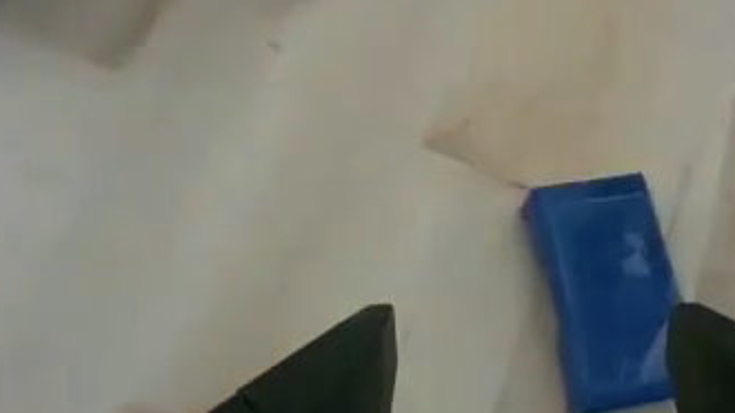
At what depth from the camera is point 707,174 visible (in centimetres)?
21.8

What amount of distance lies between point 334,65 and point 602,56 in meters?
0.089

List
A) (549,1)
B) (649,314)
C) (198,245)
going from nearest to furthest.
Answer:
1. (649,314)
2. (198,245)
3. (549,1)

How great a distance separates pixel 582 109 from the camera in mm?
225

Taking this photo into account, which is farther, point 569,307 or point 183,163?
point 183,163

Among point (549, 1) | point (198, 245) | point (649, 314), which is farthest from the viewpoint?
point (549, 1)

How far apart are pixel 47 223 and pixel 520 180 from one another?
131 millimetres

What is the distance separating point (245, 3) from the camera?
0.234 meters

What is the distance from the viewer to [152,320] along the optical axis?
0.640 feet

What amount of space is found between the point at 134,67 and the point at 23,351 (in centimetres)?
8.5

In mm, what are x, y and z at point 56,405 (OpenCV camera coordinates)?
(-74, 48, 187)

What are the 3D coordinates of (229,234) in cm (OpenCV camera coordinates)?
(-3.7, 0.8, 20.5)

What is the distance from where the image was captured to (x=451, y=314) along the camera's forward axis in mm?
198

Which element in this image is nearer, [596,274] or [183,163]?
[596,274]

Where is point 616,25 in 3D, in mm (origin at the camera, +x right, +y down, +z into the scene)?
(86, -63, 238)

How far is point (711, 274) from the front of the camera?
20.5 cm

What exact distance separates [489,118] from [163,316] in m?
0.109

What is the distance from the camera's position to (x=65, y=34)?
0.744 feet

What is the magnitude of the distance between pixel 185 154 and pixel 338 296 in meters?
0.060

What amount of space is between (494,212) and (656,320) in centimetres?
5.6

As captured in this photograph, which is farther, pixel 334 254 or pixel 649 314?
pixel 334 254

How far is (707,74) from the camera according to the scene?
23.3 centimetres

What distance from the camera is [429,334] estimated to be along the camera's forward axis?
19.6cm
